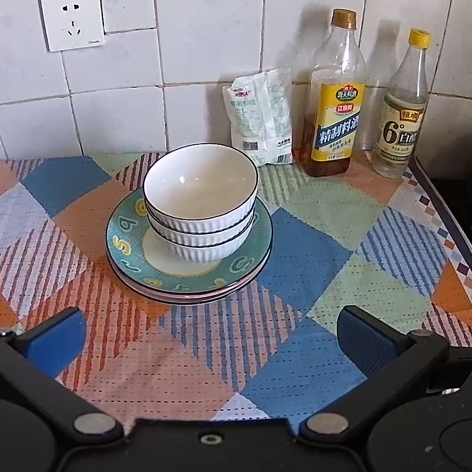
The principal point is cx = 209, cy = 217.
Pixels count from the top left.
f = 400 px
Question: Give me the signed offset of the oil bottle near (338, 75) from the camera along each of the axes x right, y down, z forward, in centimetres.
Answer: (18.0, -20.4, 51.0)

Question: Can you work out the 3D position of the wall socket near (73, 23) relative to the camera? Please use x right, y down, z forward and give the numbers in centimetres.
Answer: (-19.9, -28.7, 49.8)

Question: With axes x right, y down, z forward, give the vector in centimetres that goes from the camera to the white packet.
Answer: (6.9, -18.2, 57.3)

